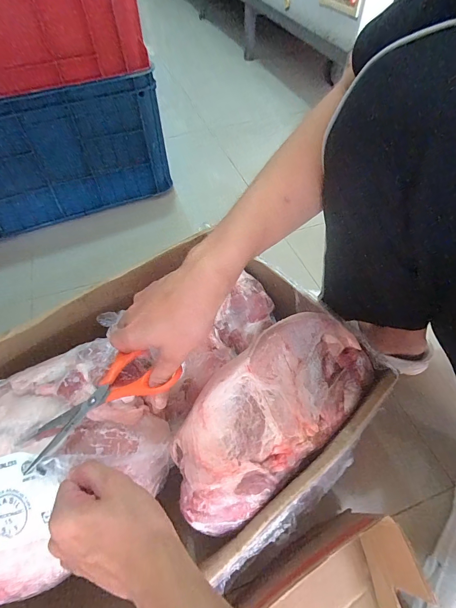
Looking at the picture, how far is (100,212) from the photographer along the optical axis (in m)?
0.901

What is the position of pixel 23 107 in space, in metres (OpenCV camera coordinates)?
(-0.412, -0.397, 0.674)

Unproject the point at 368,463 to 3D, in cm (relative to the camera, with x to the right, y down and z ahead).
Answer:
(22.2, 25.2, 52.8)

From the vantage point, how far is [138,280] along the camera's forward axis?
574 mm

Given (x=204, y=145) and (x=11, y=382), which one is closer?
(x=11, y=382)

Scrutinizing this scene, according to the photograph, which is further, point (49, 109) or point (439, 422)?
point (49, 109)

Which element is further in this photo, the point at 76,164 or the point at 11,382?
the point at 76,164

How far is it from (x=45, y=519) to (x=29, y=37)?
0.859m

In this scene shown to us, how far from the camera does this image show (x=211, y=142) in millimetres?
1201

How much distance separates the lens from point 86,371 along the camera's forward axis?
0.386 m

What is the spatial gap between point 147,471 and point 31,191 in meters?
0.733

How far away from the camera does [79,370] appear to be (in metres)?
0.389

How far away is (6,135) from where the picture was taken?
699 mm

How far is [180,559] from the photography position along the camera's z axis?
0.786 feet

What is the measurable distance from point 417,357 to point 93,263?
730 millimetres

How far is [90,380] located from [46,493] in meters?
0.114

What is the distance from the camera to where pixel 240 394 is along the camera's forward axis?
0.365 metres

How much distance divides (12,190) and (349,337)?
806 millimetres

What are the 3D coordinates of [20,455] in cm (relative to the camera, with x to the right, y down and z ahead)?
(-20.9, 15.3, 33.6)

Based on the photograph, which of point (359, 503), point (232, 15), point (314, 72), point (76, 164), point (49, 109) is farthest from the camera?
point (232, 15)

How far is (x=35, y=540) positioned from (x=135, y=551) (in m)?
0.148

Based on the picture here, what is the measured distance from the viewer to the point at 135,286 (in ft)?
1.886

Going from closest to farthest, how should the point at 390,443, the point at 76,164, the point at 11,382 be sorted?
the point at 11,382 → the point at 390,443 → the point at 76,164
